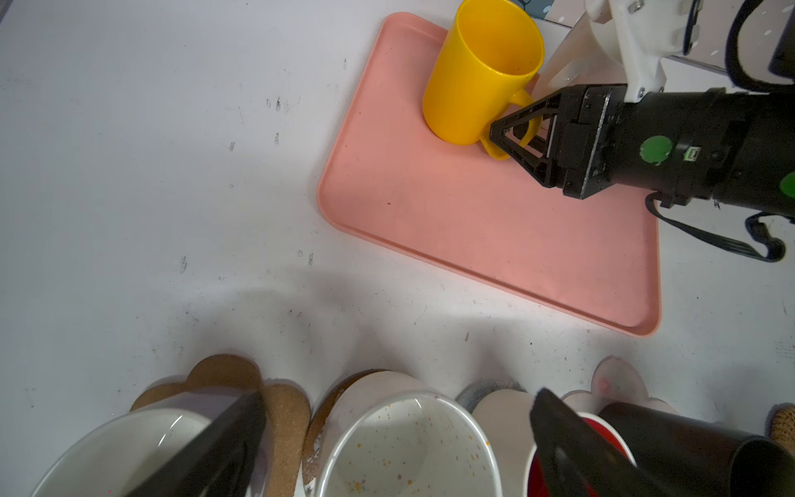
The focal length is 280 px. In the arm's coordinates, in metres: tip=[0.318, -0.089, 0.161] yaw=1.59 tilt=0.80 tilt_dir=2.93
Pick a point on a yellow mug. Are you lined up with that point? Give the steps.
Yellow mug: pixel (495, 33)
Spot straight below the gripper: (352, 364)
Error right in the image: about 0.110 m
Error up in the image: about 0.264 m
Image right, in the arm's axes = (cos(yaw), sin(yaw)) = (cos(1.59), sin(1.59)) = (-0.019, 1.000)
Image up, in the arm's axes = (-sin(yaw), cos(yaw)) = (-1.000, -0.019)
Move = error right * image right + error up * image up = 0.110 * (-0.019, 1.000) + 0.264 * (-1.000, -0.019) = (-0.266, 0.105) m
Goal = tip + move = (0.318, -0.089) + (-0.266, 0.105) = (0.052, 0.016) m
Distance to move = sqrt((-0.266)^2 + 0.105^2) = 0.286 m
Lined up (within 0.02 m)? 0.286 >= 0.02, so no
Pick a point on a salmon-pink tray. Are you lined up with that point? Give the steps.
Salmon-pink tray: pixel (417, 194)
Spot straight below the gripper: (352, 364)
Error right in the image: about 0.060 m
Error up in the image: about 0.151 m
Image right, in the arm's axes = (cos(yaw), sin(yaw)) = (cos(1.59), sin(1.59)) = (-0.019, 1.000)
Image up, in the arm's axes = (-sin(yaw), cos(yaw)) = (-1.000, -0.019)
Move = error right * image right + error up * image up = 0.060 * (-0.019, 1.000) + 0.151 * (-1.000, -0.019) = (-0.152, 0.057) m
Goal = tip + move = (0.318, -0.089) + (-0.152, 0.057) = (0.166, -0.032) m
Distance to move = sqrt((-0.152)^2 + 0.057^2) = 0.162 m
Lined up (within 0.02 m)? 0.162 >= 0.02, so no
